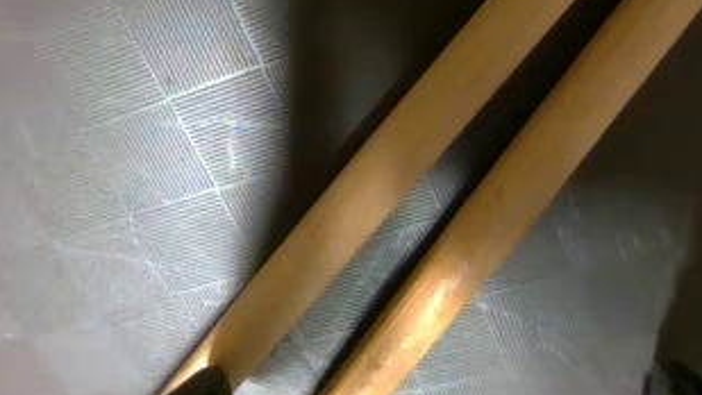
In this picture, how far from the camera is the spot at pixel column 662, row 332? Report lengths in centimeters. Roughly 9.3cm
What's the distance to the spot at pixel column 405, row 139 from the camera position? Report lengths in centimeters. Roughly 8.4cm
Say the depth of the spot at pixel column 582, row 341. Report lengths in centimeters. Roughly 9.6cm
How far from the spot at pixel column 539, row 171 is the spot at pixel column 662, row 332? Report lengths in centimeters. Roughly 3.0cm
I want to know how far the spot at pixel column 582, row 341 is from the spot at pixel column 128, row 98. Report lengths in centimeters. Roughly 6.5cm
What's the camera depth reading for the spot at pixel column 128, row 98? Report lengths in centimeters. Roughly 9.0cm
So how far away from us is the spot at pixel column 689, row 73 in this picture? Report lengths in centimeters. Roughly 7.7cm
